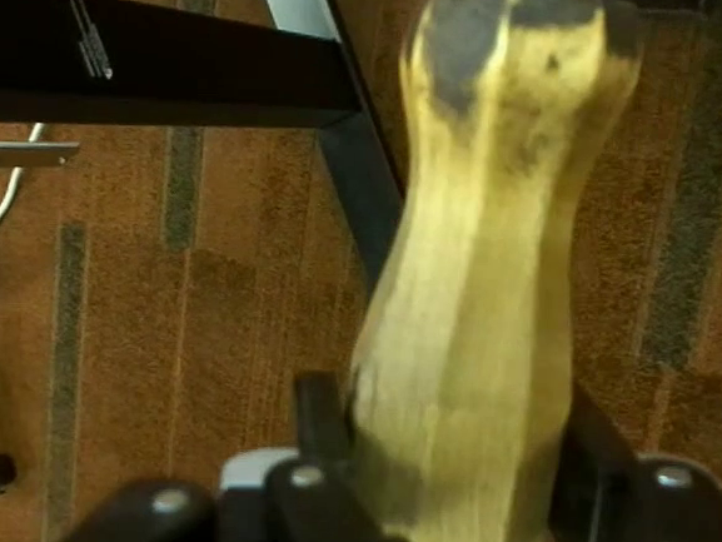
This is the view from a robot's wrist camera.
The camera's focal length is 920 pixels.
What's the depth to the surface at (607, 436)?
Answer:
Approximately 14.5 centimetres.
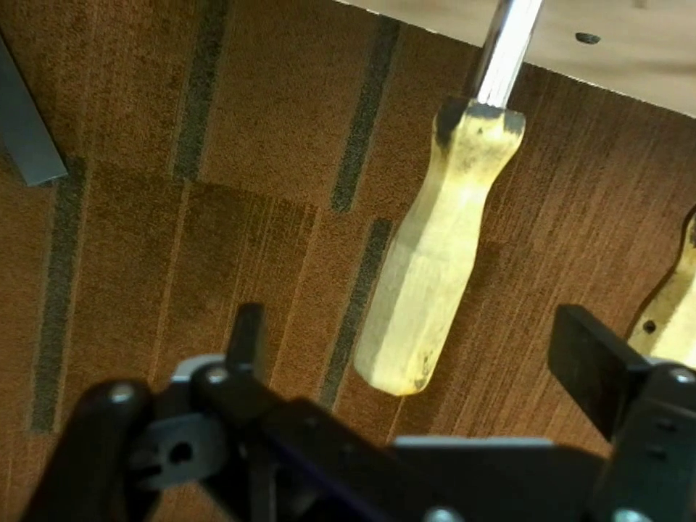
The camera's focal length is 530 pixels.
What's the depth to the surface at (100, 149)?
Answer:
Approximately 88.8 centimetres.
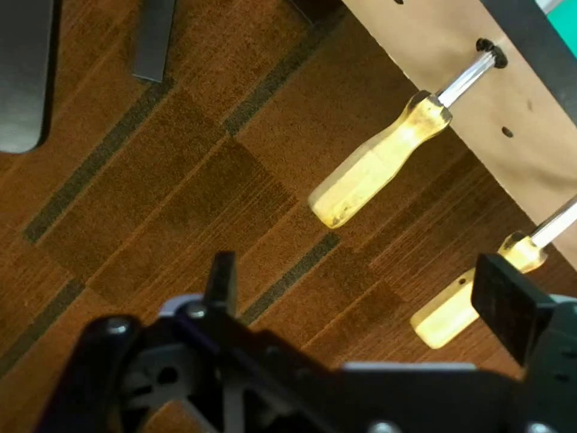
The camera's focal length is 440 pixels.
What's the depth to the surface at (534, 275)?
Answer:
Approximately 124.2 centimetres.
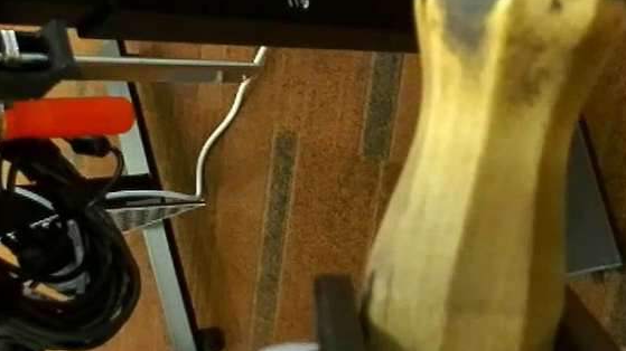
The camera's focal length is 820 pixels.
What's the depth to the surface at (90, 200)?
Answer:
Approximately 52.9 centimetres.
